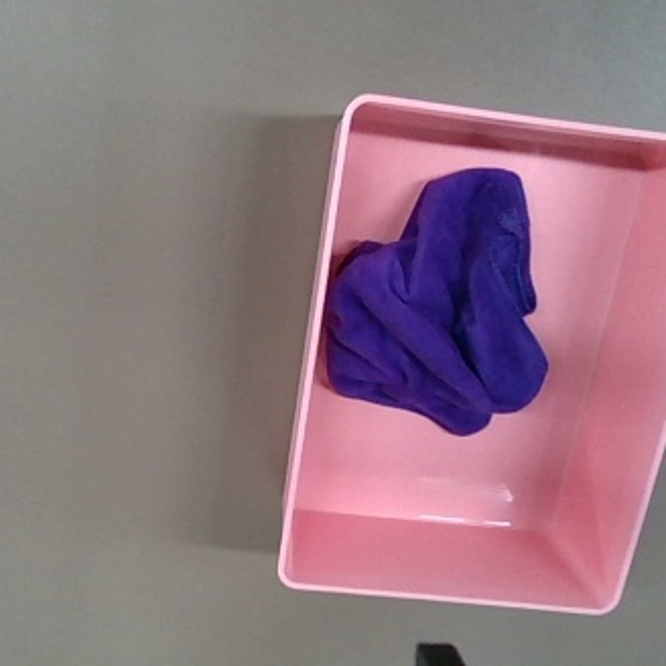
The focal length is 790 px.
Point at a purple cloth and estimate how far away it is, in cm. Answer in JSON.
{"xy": [431, 340], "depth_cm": 54.3}
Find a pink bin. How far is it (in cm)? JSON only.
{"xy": [520, 514], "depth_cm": 63.3}
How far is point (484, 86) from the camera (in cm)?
53.5
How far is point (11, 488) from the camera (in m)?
0.619
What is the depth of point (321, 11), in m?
0.518
